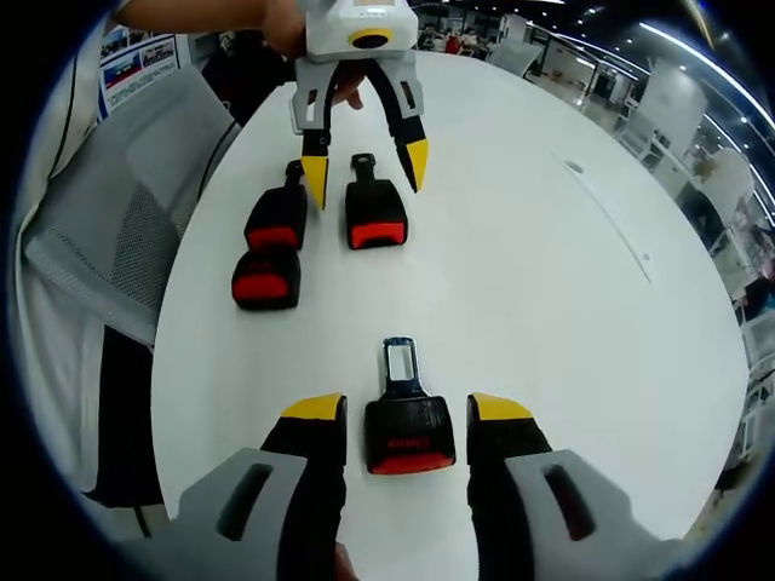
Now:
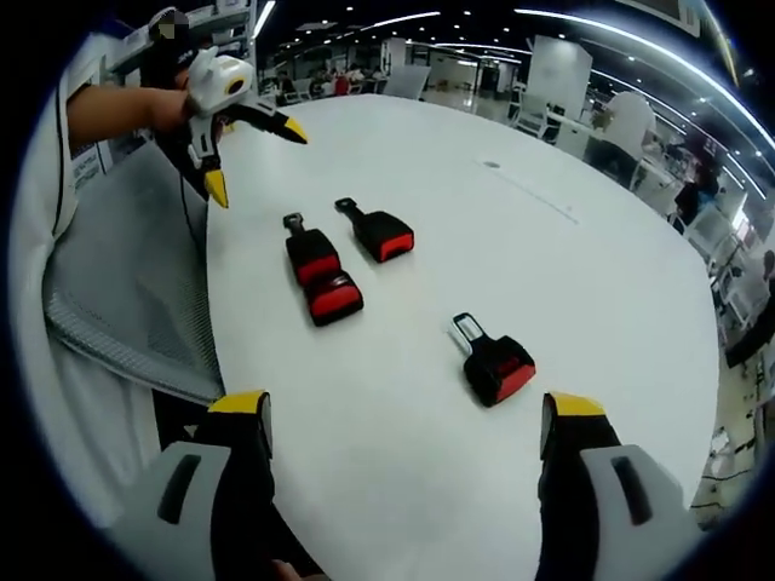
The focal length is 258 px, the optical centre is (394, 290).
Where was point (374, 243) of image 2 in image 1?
[351, 224]
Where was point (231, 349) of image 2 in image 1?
[172, 300]
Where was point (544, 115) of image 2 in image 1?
[649, 140]
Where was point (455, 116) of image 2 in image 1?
[555, 104]
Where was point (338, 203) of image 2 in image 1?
[355, 158]
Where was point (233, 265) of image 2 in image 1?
[216, 207]
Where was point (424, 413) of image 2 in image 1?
hidden
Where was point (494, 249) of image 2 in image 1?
[525, 279]
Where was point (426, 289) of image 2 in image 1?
[390, 308]
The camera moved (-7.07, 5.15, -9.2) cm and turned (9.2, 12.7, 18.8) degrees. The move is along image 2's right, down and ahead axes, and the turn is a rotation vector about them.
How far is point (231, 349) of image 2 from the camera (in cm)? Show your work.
Same point in image 1: (172, 300)
Lens distortion: too large to triangulate
Depth ≈ 21.4 cm
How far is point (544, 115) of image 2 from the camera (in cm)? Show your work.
Same point in image 1: (649, 140)
Lens distortion: too large to triangulate
Depth ≈ 212.1 cm
